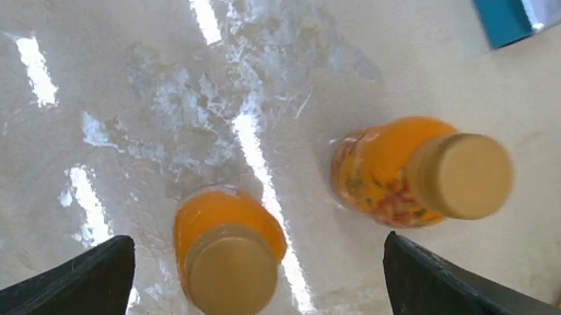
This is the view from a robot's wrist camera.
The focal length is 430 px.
The distance separating the brownish cap at (232, 264) from the fingertips is four centimetres.
Only counting the approach direction, the bottle at (411, 171) is forward of the fingertip plane by six centimetres.
With respect to the fingers, the bottle at (411, 171) is located on the right.
